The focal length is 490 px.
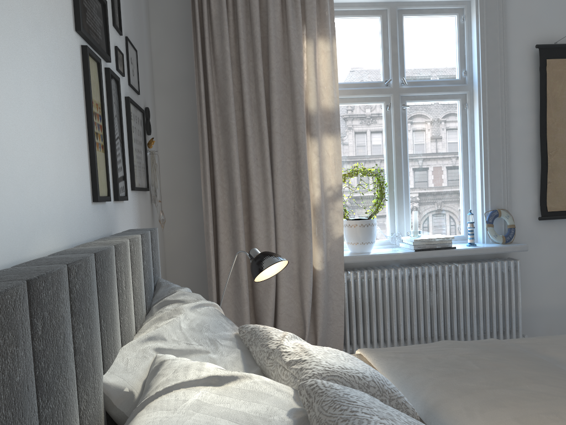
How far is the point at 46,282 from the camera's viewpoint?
77cm

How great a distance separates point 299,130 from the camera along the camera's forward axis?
2.80 m

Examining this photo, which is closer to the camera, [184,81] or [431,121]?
[184,81]

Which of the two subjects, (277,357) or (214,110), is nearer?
(277,357)

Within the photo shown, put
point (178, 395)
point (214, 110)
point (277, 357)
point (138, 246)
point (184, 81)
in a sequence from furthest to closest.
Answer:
point (184, 81)
point (214, 110)
point (138, 246)
point (277, 357)
point (178, 395)

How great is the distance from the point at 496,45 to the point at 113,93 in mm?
2465

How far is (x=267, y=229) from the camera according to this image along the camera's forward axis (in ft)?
9.29

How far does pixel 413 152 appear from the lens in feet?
10.8

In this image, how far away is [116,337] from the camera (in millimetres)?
1170

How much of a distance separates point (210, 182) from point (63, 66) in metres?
1.50

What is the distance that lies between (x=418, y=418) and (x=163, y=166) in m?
2.23

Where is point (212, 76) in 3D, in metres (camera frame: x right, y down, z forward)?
(-0.40, -0.83, 2.81)

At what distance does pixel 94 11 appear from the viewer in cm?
171

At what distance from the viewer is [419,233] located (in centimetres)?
310

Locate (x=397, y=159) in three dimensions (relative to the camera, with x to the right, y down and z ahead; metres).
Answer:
(0.75, -0.41, 3.23)

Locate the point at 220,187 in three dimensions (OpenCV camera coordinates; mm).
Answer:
(-358, -195, 2800)

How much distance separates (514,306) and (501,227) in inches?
20.2

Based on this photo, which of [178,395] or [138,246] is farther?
[138,246]

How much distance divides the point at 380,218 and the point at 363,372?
6.91 feet

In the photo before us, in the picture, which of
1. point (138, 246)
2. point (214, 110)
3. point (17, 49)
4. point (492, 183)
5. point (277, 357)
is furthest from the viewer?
point (492, 183)

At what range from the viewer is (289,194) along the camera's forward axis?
286 centimetres

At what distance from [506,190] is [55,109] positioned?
2.81 metres

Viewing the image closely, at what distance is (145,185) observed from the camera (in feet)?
8.13
